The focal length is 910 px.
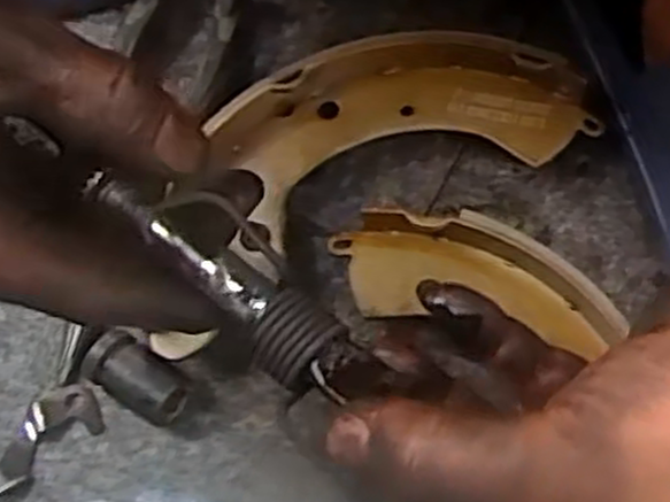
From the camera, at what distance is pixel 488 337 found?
250 millimetres

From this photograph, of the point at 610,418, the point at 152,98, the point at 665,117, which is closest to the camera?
the point at 610,418

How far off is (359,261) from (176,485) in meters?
0.112

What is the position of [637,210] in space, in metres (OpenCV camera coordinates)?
(0.138, -0.018, 0.399)

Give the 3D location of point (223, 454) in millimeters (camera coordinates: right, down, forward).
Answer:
(-42, 80, 383)

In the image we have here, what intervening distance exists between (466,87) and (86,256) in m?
0.221

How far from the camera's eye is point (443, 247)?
376mm

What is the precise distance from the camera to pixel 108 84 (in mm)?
228

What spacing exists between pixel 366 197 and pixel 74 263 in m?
0.203

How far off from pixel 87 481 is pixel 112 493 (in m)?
0.012

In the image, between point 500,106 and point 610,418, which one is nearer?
point 610,418

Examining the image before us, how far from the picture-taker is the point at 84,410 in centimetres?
39.5

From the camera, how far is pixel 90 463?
38.8 cm

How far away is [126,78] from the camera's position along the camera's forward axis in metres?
0.230

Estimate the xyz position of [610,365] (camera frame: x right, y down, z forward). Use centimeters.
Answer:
(6.0, 2.5, 19.4)

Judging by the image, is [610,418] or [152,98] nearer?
[610,418]

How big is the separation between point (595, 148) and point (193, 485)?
22.6 cm

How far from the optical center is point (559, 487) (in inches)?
7.24

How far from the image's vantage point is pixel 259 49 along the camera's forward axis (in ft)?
1.505

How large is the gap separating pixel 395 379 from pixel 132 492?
0.174m

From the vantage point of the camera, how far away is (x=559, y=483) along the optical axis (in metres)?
0.184

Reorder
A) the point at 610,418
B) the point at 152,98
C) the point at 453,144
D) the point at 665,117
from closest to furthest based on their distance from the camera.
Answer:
the point at 610,418
the point at 152,98
the point at 665,117
the point at 453,144

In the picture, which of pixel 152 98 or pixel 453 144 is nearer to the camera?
pixel 152 98
